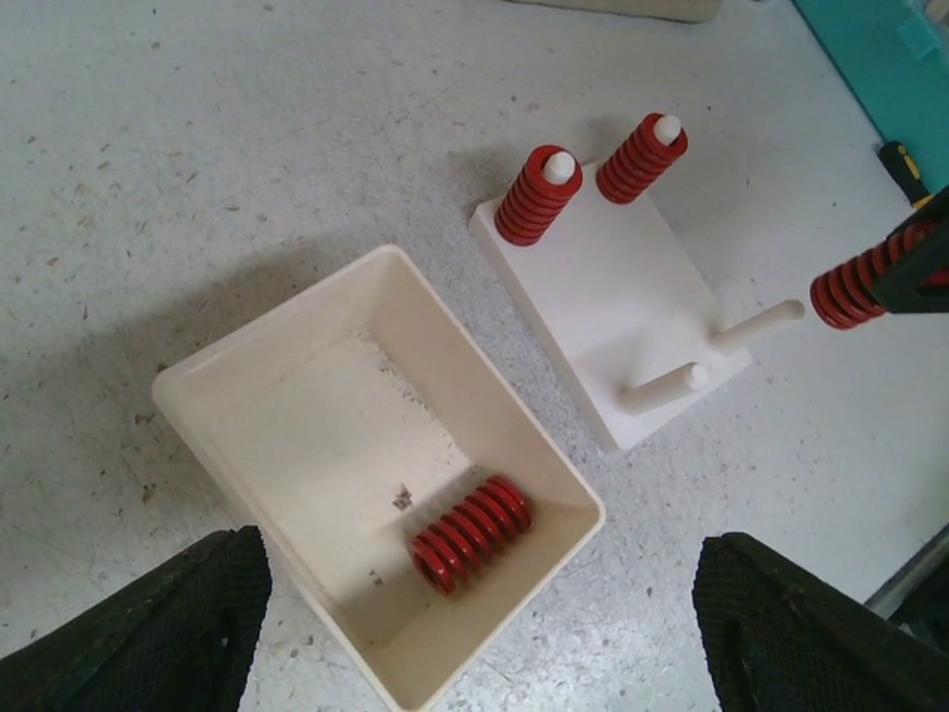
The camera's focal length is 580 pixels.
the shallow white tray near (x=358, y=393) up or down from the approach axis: Down
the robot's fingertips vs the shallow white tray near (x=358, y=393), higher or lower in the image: Lower
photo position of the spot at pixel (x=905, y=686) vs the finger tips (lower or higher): Lower
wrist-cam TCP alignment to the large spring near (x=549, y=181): 0.029 m to the right, then 0.029 m up
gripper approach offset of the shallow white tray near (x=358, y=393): 0.181 m
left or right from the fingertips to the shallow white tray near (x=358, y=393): Left
